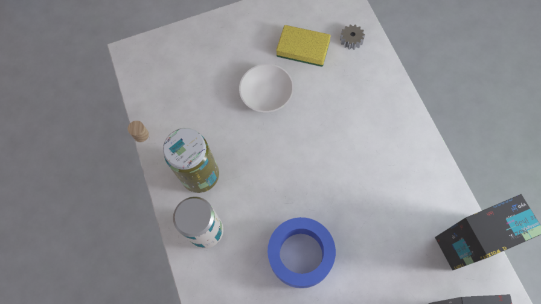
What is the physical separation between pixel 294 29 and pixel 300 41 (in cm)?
3.3

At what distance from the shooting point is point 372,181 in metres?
0.885

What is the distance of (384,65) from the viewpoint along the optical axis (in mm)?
971

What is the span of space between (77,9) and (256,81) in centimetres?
119.8

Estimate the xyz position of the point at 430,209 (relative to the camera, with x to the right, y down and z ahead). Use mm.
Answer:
(293, 105, 862)

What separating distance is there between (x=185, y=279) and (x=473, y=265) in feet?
1.667

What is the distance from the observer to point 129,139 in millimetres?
1623

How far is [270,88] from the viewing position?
0.959 m

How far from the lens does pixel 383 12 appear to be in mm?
1763

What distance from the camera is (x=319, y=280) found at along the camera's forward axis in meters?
0.779

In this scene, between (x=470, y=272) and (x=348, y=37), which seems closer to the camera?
(x=470, y=272)

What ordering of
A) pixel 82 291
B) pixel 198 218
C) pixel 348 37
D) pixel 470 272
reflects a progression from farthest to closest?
pixel 82 291 → pixel 348 37 → pixel 470 272 → pixel 198 218

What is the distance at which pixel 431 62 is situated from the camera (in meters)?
1.680

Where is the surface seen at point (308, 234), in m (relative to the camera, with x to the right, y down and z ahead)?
(0.069, 0.150, 0.849)

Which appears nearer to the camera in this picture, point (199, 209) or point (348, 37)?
point (199, 209)

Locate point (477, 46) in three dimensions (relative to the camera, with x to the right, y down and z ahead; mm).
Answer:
(747, -382, 1696)

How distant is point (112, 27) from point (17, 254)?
87.8cm

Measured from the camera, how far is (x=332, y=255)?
0.793 meters

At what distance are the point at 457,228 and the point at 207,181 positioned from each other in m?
0.426

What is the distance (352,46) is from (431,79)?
0.782m

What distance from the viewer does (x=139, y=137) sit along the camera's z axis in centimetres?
91.3

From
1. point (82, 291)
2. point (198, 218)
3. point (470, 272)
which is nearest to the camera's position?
point (198, 218)

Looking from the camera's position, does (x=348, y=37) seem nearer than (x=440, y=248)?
No
